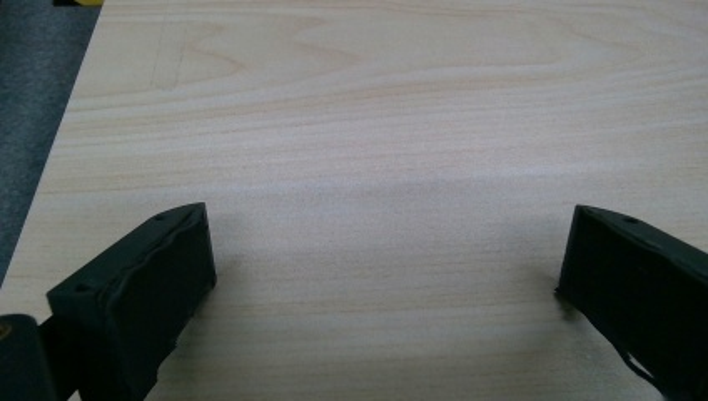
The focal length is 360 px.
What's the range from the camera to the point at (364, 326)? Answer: 95 mm
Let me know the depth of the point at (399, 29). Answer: 141 mm
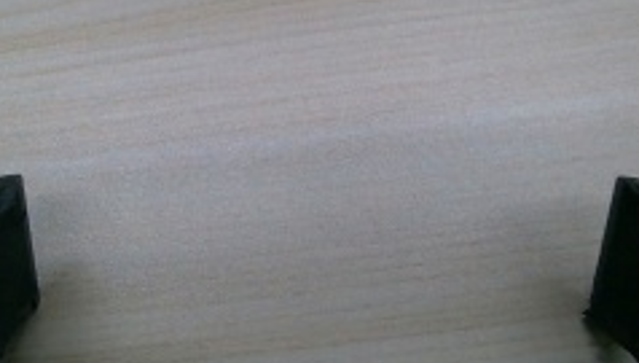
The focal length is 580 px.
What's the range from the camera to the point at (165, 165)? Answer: 108 mm
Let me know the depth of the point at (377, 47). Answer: 124 mm
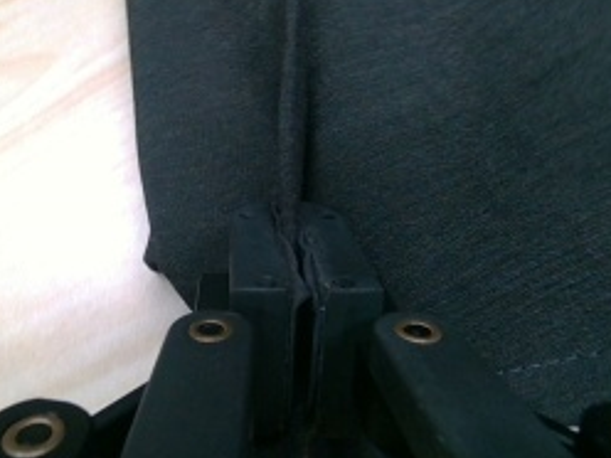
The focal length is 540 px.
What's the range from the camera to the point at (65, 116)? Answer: 139 mm
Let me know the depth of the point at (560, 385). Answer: 94 mm
